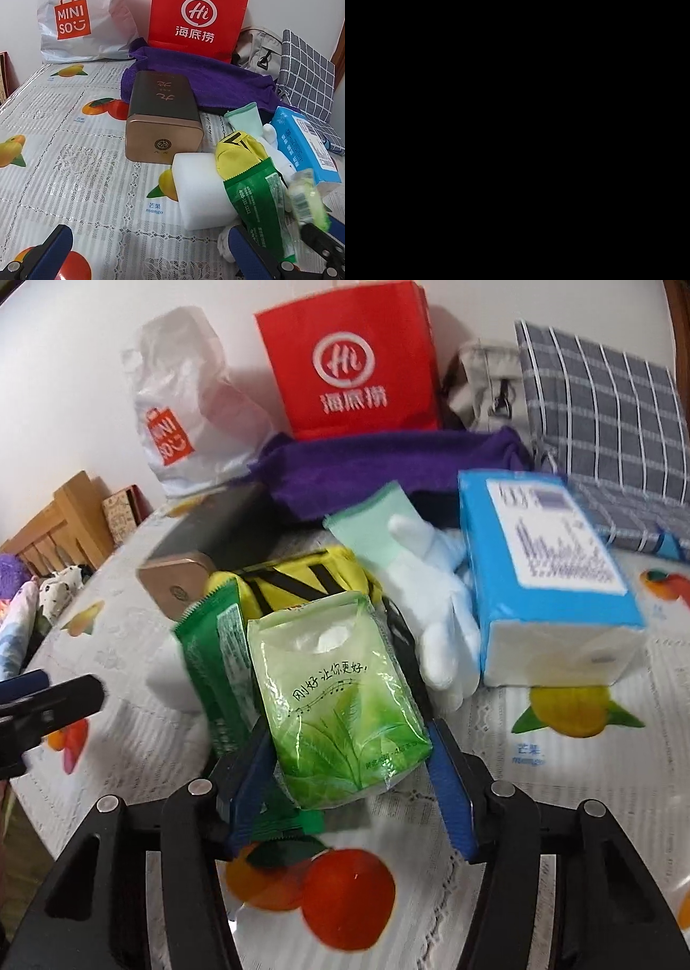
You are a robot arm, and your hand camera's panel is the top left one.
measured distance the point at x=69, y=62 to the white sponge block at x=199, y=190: 0.435m
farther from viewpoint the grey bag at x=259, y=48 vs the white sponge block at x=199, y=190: the grey bag
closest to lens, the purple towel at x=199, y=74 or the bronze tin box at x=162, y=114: the bronze tin box
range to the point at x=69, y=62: 0.390m
